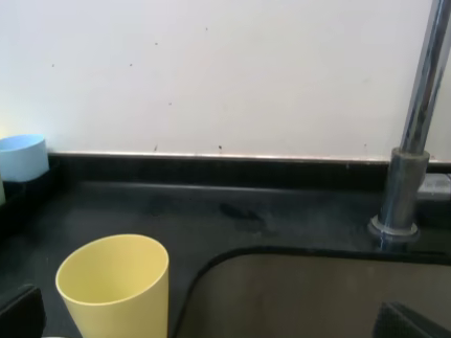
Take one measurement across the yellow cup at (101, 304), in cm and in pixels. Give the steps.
Physical size ≈ 6.9 cm
Edge pixels: (65, 304), (167, 304)
Apparent size = 167 − 65 = 102 px
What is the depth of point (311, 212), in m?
0.454
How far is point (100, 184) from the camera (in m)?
0.553
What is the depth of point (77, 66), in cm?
48.7
